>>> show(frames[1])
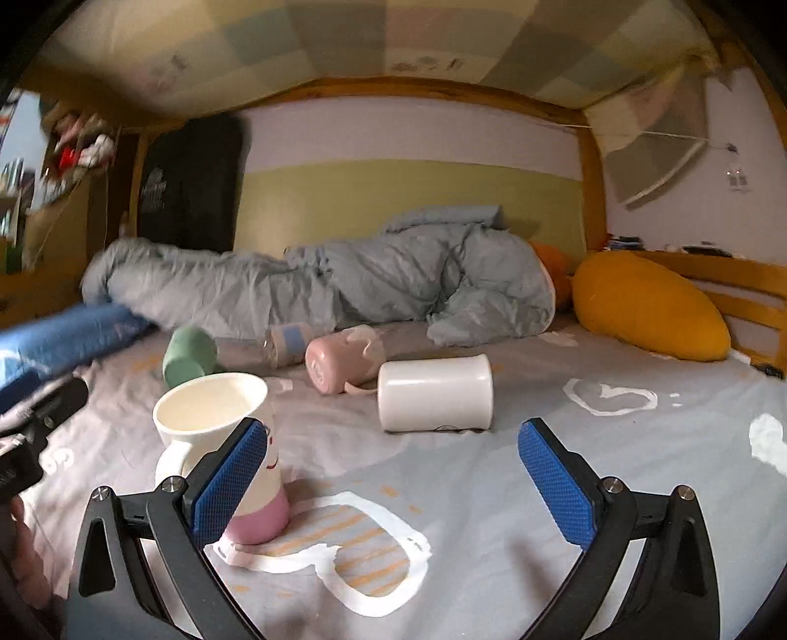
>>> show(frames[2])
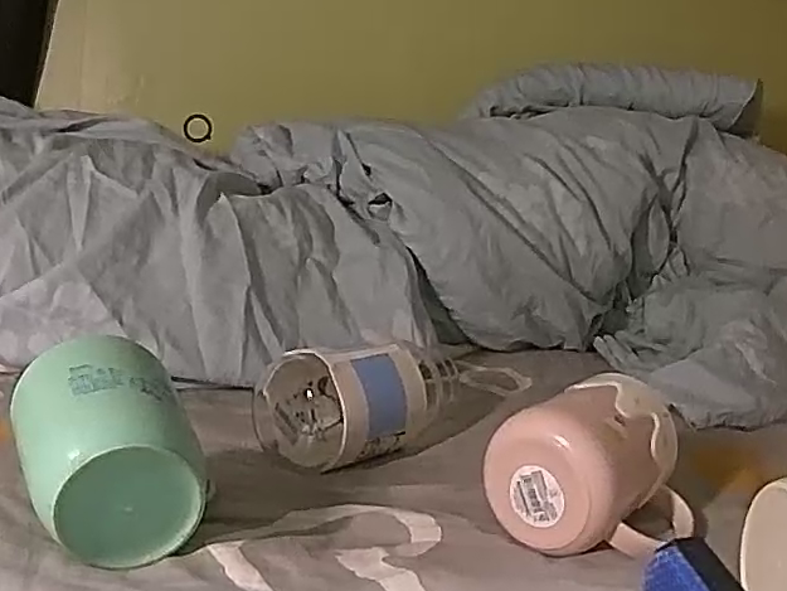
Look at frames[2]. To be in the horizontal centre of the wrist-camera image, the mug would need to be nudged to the left.
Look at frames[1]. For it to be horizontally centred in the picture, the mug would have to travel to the right.
